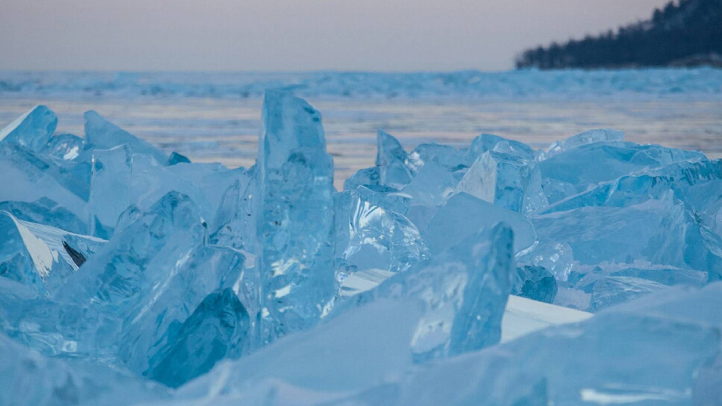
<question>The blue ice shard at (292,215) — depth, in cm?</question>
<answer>328.7 centimetres.</answer>
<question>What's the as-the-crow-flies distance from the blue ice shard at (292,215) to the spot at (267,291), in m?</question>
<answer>0.224 metres.</answer>
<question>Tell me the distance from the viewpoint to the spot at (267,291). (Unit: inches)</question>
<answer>130.1 inches.</answer>
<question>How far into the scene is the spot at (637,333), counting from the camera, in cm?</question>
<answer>258.5 centimetres.</answer>
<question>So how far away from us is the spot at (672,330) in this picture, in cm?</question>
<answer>257.3 centimetres.</answer>
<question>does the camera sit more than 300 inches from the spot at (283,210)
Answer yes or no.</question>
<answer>No.</answer>
